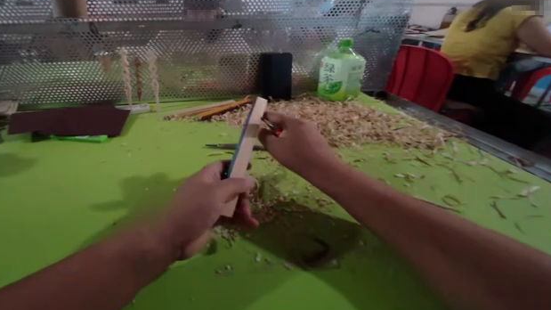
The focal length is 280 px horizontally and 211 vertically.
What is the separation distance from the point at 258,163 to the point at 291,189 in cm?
8.0

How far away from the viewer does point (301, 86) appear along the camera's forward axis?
860mm

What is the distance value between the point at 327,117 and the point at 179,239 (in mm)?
484

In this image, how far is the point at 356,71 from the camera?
28.20 inches

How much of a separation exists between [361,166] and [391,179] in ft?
0.148

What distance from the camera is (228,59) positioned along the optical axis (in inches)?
28.07

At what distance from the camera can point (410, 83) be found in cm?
178.8

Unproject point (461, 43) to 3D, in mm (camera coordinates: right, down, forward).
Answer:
(1005, -809, 1651)

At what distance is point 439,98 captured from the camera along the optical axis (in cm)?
172.9

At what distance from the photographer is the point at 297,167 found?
1.222 ft

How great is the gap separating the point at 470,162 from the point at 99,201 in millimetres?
592

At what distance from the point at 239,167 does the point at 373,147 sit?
0.323 metres

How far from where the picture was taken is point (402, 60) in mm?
1764

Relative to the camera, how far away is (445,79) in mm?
1637

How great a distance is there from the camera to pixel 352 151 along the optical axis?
1.855 feet

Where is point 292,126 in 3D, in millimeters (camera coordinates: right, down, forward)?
(21, -48, 374)

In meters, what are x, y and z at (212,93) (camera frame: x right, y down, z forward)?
(-0.171, -0.223, 0.756)
